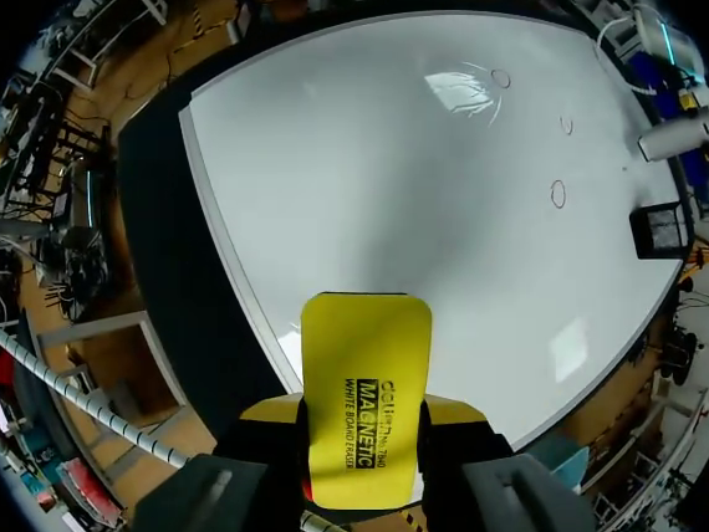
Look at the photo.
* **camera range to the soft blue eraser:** can't see any soft blue eraser
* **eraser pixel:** [366, 378]
